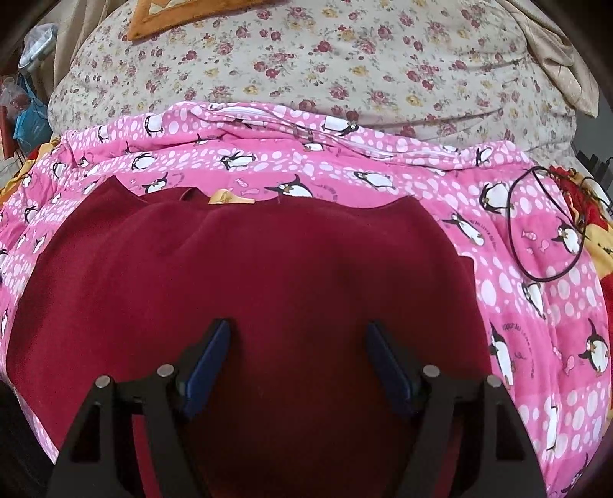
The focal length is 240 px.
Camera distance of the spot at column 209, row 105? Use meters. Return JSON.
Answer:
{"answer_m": 0.307}
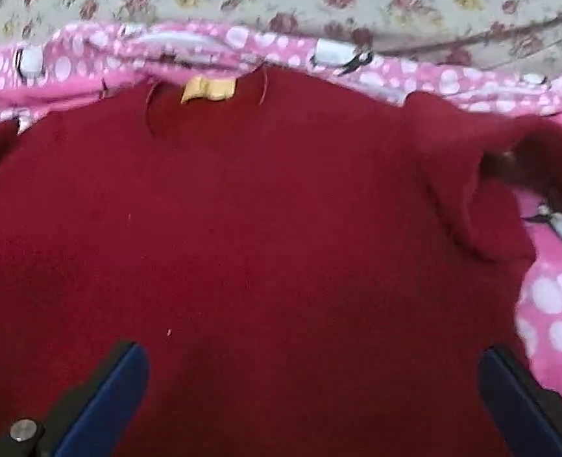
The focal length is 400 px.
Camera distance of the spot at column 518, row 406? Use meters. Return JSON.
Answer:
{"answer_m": 0.076}
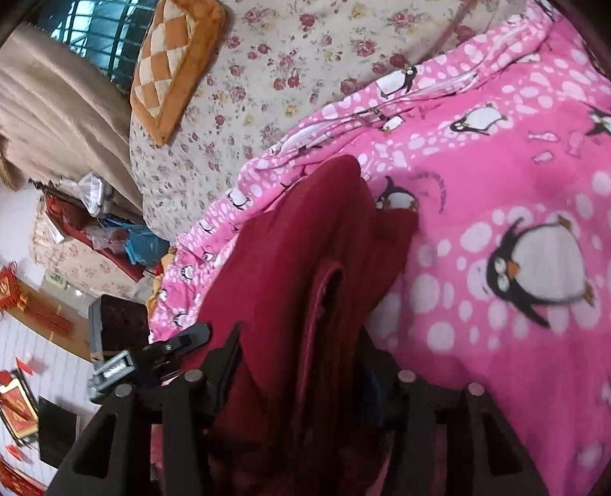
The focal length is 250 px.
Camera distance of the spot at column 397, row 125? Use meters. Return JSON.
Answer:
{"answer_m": 0.220}
